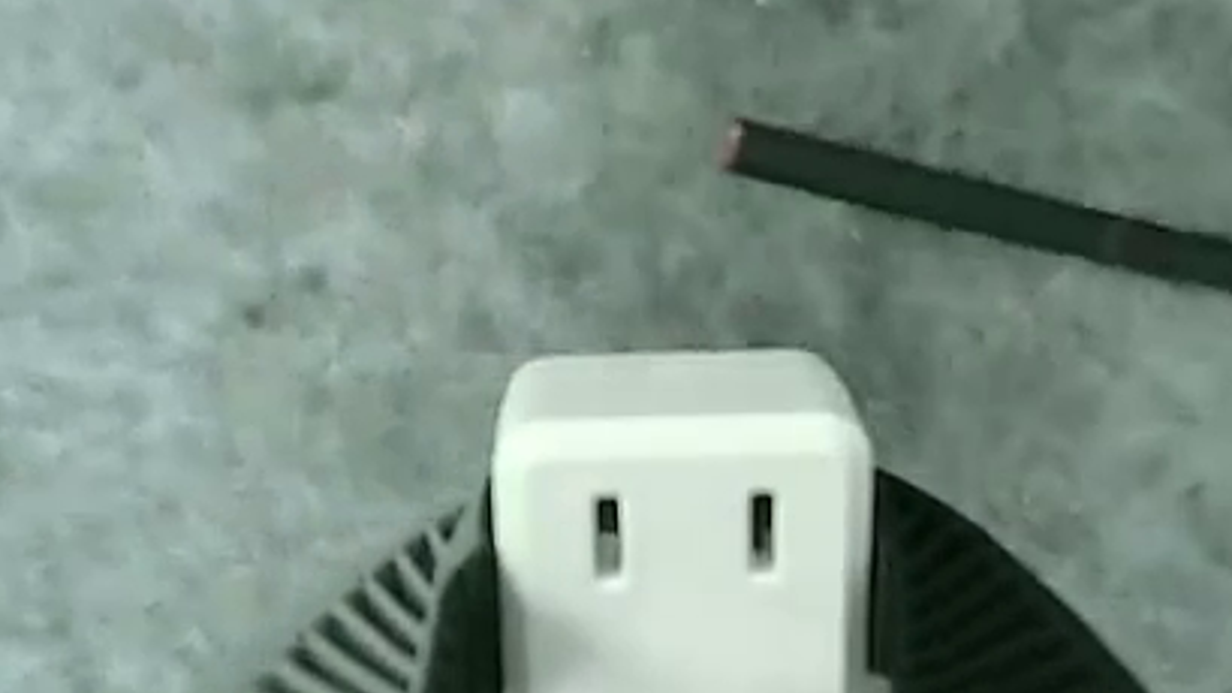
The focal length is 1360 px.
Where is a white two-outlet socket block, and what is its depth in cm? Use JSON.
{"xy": [682, 498], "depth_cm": 11.1}
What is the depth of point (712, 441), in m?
0.11
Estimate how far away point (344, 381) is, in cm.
15.1
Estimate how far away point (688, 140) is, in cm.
14.0
